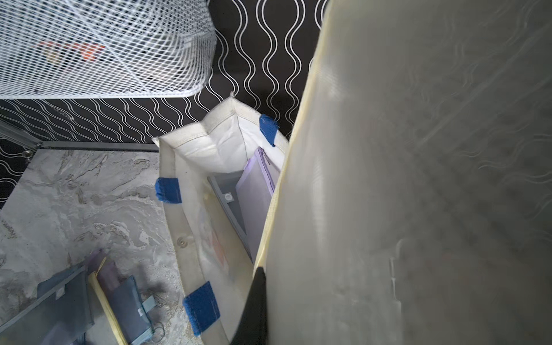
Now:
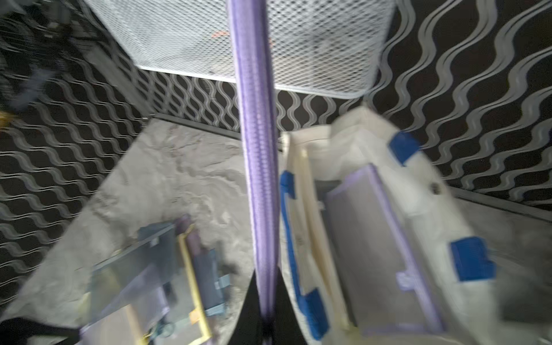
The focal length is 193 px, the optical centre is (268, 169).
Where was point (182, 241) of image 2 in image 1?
[94, 280]
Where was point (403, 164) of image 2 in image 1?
[273, 143]
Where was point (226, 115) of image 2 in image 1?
[126, 128]
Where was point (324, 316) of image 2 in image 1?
[214, 307]
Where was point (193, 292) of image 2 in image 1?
[114, 329]
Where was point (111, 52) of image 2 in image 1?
out of view
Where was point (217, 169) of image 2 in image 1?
[128, 189]
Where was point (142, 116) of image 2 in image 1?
[25, 150]
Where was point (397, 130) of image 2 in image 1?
[259, 115]
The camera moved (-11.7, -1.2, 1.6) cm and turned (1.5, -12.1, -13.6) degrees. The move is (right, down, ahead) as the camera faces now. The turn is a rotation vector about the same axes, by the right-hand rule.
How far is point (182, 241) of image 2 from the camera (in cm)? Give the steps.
Same point in image 1: (94, 280)
Lens distortion: small, but non-square pixels can throw off triangulation
Depth ≈ 49.6 cm
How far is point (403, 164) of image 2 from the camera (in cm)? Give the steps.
Same point in image 1: (273, 143)
Lens distortion: small
Without the rotation = (273, 143) rotated by (-1.5, 12.1, 13.6) degrees = (320, 154)
Shift in x = 320 − 403 = -83 px
Pixels from centre = 320 − 268 = 52 px
Depth = (focal length × move right − pixels from centre × move ahead) ÷ shift = (193 × (-11.7) − 52 × 1.6) ÷ (-83) = (-2258.1 − 83.2) ÷ (-83) = -2341.3 ÷ (-83) = 28.2 cm
